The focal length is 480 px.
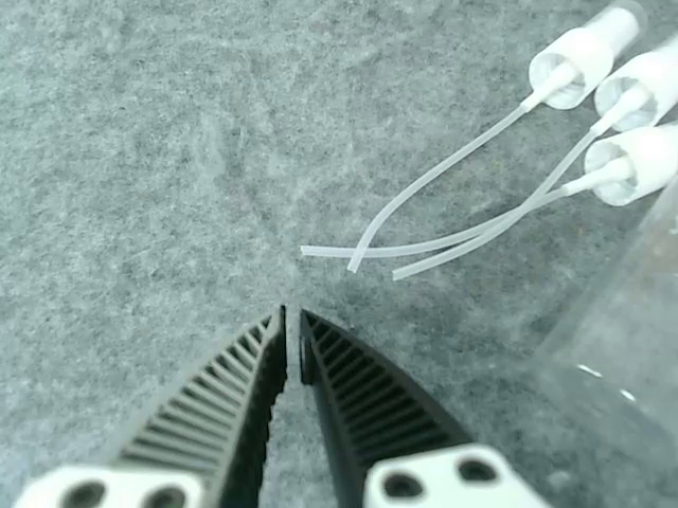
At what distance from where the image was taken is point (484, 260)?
166mm

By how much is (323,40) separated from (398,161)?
0.197 feet

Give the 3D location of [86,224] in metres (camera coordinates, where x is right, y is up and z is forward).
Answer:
(-0.093, 0.012, 0.177)

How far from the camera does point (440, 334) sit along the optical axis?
0.162 metres

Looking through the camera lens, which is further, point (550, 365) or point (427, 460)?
point (550, 365)

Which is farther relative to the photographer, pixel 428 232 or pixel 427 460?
pixel 428 232

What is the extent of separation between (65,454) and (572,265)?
0.593 ft

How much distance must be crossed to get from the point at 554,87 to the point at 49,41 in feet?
0.662

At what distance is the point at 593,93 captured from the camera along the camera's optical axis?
0.589 feet

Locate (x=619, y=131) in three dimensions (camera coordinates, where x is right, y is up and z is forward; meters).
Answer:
(0.102, 0.046, 0.175)

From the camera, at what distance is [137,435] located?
0.087 m

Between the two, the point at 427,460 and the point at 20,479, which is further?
the point at 20,479

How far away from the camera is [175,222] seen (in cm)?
17.5

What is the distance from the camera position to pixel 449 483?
0.073 metres

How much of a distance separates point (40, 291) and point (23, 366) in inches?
1.04

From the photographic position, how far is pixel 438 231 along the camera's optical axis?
0.169 m

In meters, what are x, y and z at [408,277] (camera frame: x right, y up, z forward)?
(0.024, -0.007, 0.167)

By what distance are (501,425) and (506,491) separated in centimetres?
8.7

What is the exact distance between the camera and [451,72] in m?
0.184

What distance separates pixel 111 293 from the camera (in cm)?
17.0

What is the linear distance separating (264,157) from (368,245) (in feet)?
0.169
